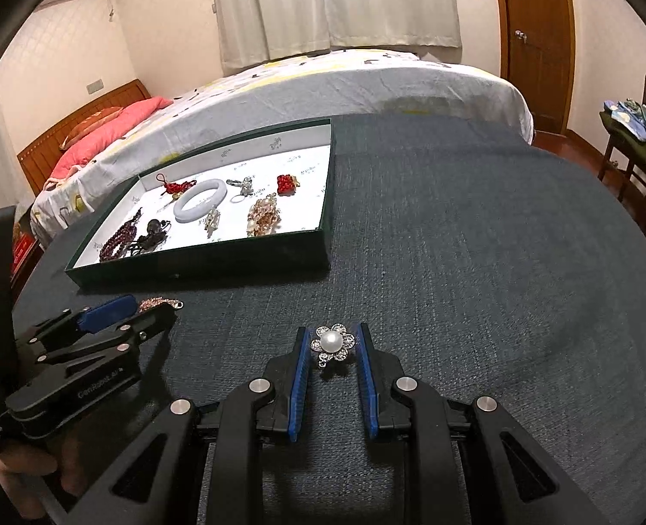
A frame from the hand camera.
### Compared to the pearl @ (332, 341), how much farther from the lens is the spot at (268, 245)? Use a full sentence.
Taking the pearl @ (332, 341) as the reference, the spot at (268, 245) is farther away by 3.7 centimetres.

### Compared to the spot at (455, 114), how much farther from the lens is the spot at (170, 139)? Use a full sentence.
Taking the spot at (455, 114) as the reference, the spot at (170, 139) is farther away by 10.7 centimetres.

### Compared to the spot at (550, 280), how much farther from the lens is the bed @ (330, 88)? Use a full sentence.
Taking the spot at (550, 280) as the reference, the bed @ (330, 88) is farther away by 30.5 centimetres.

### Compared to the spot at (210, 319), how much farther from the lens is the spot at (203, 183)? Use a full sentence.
Taking the spot at (210, 319) as the reference, the spot at (203, 183) is farther away by 12.7 centimetres.

